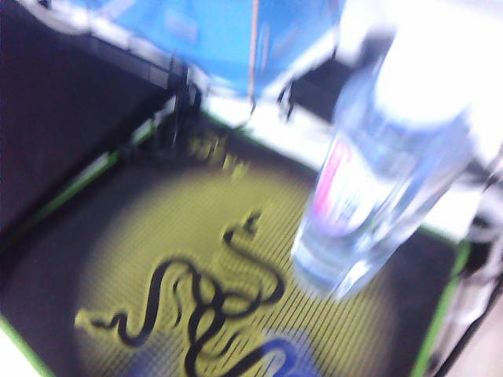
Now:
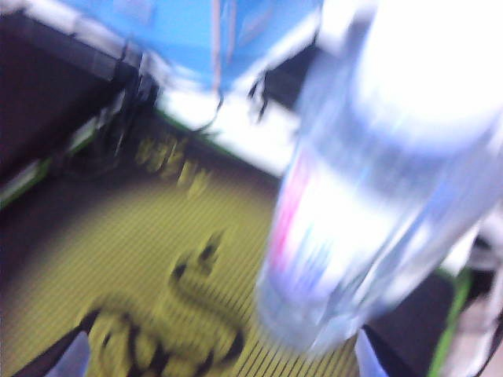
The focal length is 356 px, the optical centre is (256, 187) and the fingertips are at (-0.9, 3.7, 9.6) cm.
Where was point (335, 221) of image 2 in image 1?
[361, 181]
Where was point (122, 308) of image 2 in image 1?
[186, 261]
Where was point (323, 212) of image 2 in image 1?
[353, 175]
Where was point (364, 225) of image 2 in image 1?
[380, 183]
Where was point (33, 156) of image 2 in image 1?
[104, 149]
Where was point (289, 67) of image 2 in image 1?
[313, 78]
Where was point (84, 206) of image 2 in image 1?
[149, 187]
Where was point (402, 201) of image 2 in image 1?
[403, 167]
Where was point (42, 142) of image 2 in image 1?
[114, 137]
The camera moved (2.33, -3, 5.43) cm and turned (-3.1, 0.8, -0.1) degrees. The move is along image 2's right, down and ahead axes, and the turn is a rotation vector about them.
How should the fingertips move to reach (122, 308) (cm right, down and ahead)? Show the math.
Same point in image 1: (186, 261)
Lens distortion: small
Corrected for the turn = (186, 261) rotated by (3.1, -0.8, 0.1) degrees = (181, 241)
Disparity in y = 241 - 308 = -67 px
Pixels from centre = 241 - 187 = 54 px
Depth = (focal length * move down - pixels from centre * move ahead) / disparity = (356 * (-3) - 54 * 5.43) / (-67) = (-1068 - 293.22) / (-67) = -1361.22 / (-67) = 20.3 cm
Right of the camera ~ -7.5 cm
Down from the camera ~ 6.8 cm
From the fingertips = (right, down, depth) - fingertips = (-7.5, 6.8, 20.3) - (-0.9, 3.7, 9.6) = (-6.6, 3.1, 10.7) cm
Would closing now pinch that exact spot? no
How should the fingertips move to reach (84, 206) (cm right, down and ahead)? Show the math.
Same point in image 1: (149, 187)
Lens distortion: small
Corrected for the turn = (149, 187) rotated by (3.1, -0.8, 0.1) degrees = (143, 167)
Disparity in x = 143 - 84 = 59 px
Pixels from centre = 143 - 256 = -113 px
Depth = (focal length * move right - pixels from centre * move ahead) / disparity = (356 * 2.33 - (-113) * 5.43) / 59 = (829.48 - (-613.59)) / 59 = 1443.07 / 59 = 24.5 cm
Right of the camera = (x - centre x) * depth / focal length = (84 - 256) * 24.5 / 356 = -11.8 cm
Down from the camera = (y - centre y) * depth / focal length = (206 - 187) * 24.5 / 356 = 1.3 cm
From the fingertips = (right, down, depth) - fingertips = (-11.8, 1.3, 24.5) - (-0.9, 3.7, 9.6) = (-10.9, -2.4, 14.9) cm
Would closing now pinch that exact spot? no
